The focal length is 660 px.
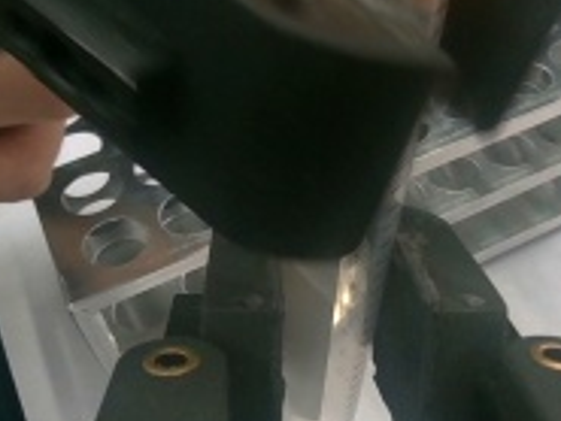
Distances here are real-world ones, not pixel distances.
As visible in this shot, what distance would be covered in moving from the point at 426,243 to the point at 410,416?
23 millimetres

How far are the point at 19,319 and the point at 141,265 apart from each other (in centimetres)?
11.2

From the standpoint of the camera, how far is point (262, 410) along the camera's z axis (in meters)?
0.077

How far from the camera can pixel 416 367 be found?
0.260ft

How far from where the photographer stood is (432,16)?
75 millimetres

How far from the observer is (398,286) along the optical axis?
0.087 metres

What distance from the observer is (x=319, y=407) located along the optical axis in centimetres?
10.2

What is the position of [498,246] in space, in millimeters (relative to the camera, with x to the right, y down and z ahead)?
(82, 14, 249)

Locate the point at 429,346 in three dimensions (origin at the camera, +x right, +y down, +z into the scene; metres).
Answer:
(0.017, 0.016, 0.077)

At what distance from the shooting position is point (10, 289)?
0.276 meters

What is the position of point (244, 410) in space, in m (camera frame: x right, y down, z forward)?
(-0.004, 0.024, 0.077)

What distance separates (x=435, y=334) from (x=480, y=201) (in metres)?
0.159

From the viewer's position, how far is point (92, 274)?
17.8 cm

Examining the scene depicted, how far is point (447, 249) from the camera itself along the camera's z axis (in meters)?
0.090

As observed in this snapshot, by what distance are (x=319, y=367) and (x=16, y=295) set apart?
21.2 cm

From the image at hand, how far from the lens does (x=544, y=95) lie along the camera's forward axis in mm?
212

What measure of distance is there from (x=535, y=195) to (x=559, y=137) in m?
0.025
